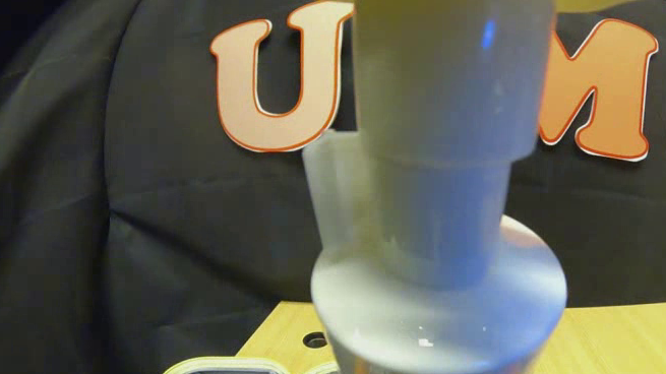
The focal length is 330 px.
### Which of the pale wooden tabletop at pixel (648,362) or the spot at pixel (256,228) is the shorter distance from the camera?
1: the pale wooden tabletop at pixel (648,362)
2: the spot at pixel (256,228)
1

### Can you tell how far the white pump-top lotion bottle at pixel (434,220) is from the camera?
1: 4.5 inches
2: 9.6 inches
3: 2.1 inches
3

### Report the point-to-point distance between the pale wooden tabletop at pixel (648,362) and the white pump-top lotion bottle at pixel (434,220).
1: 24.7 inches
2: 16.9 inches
1

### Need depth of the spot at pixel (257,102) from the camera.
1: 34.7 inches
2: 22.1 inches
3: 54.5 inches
2

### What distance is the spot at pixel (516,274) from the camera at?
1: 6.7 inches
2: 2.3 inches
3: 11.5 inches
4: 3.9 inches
2

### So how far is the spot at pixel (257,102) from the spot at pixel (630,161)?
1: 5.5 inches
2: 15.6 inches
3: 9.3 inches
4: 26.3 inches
4

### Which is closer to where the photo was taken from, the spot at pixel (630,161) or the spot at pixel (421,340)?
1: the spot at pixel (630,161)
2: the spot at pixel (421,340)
2

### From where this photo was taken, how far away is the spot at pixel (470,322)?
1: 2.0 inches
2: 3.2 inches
1

